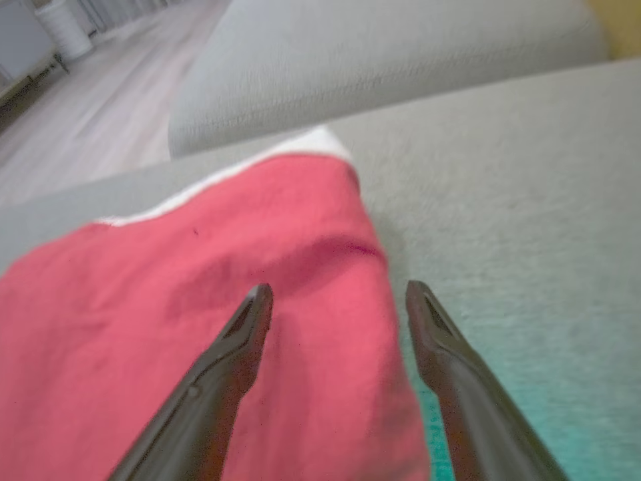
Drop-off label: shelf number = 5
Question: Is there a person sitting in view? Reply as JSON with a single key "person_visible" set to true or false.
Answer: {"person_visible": false}

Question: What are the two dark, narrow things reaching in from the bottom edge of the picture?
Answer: Gripper fingers

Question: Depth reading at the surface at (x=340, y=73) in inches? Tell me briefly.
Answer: Roughly 15.2 inches.

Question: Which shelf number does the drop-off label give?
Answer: Shelf 5

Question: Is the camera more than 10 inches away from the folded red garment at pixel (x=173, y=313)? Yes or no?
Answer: no

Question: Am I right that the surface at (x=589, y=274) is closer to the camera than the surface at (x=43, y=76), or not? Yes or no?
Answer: yes

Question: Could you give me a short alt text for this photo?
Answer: A robot gripper hovers over red fabric with a white edge lying on a grey upholstered surface.

